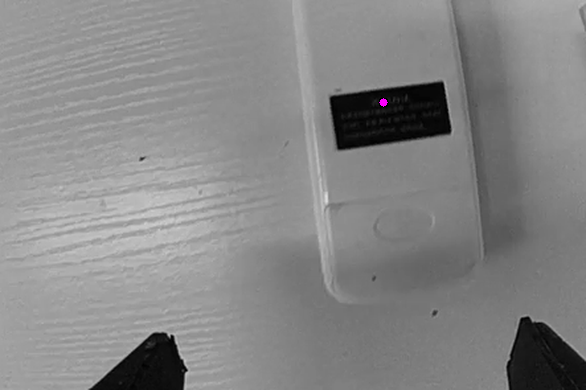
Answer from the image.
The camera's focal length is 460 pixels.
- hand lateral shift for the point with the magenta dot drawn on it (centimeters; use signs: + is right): +1.3
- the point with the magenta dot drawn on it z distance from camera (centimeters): 14.2
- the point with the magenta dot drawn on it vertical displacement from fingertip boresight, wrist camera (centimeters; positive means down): -3.3
